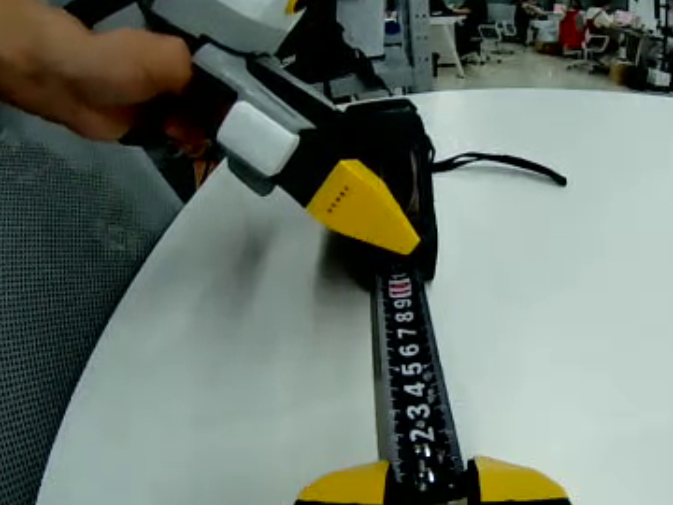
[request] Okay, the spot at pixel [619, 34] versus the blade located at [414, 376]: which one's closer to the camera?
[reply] The blade located at [414, 376].
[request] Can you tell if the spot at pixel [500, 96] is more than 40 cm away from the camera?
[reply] Yes.
